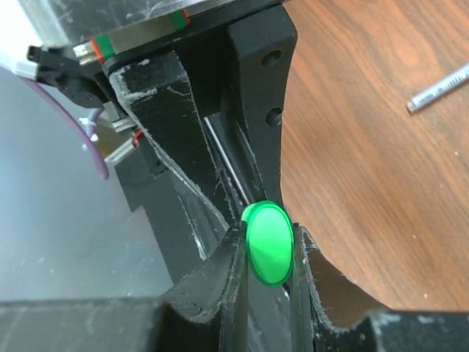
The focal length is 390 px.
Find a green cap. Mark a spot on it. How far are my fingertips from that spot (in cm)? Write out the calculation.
Where the fingertips would meet: at (270, 233), depth ≈ 14.9 cm
Green cap: at (269, 227), depth ≈ 12.5 cm
Ahead = object depth - fingertip depth = 12.5 - 14.9 = -2.4 cm
Right of the fingertips ≈ 0.0 cm
Down from the fingertips ≈ -0.5 cm
Distance = sqrt(ahead^2 + right^2 + down^2) = sqrt((-2.4)^2 + 0.0^2 + (-0.5)^2) = 2.5 cm
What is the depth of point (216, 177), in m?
0.166
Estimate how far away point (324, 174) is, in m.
0.371
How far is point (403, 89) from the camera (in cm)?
35.3
